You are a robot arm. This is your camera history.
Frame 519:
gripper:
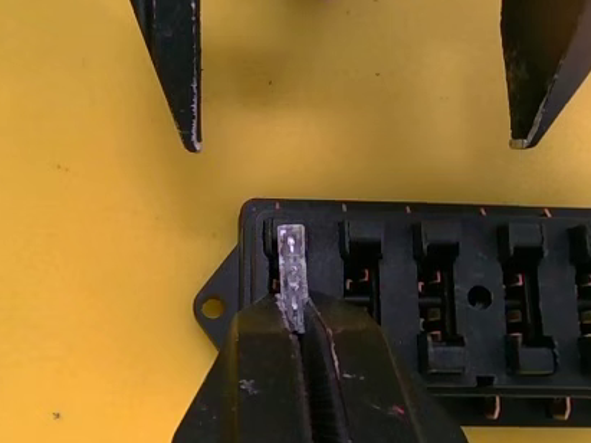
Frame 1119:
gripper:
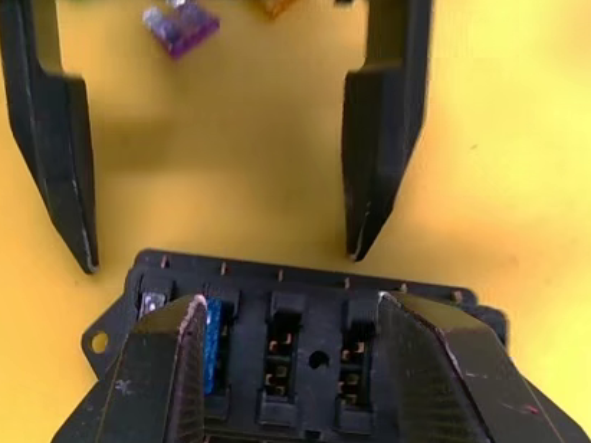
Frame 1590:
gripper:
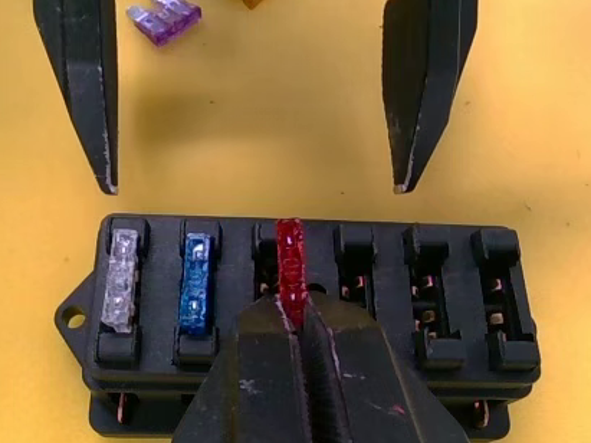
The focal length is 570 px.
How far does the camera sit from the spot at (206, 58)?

approximately 17.7 centimeters

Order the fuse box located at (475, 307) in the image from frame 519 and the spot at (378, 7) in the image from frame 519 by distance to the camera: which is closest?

the fuse box located at (475, 307) in the image from frame 519

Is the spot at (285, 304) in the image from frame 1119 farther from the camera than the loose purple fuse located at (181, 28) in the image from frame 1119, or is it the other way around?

the loose purple fuse located at (181, 28) in the image from frame 1119

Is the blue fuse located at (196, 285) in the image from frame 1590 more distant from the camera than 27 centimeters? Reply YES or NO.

NO

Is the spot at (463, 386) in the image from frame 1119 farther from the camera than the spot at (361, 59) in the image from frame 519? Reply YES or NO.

NO

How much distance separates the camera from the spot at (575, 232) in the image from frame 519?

approximately 11.9 centimeters

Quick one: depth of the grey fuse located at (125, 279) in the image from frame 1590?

approximately 11.2 centimeters

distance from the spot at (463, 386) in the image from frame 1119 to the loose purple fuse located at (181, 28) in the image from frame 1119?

approximately 14.3 centimeters

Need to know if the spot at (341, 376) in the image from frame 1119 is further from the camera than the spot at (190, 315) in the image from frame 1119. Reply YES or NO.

YES

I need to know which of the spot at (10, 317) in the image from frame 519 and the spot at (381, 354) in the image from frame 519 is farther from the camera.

the spot at (10, 317) in the image from frame 519

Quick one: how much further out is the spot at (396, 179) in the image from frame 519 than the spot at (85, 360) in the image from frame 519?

approximately 2.7 centimeters

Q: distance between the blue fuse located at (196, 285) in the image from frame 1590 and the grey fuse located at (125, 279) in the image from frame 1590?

approximately 1.4 centimeters

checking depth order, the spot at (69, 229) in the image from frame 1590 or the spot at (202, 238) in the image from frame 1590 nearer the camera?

the spot at (202, 238) in the image from frame 1590

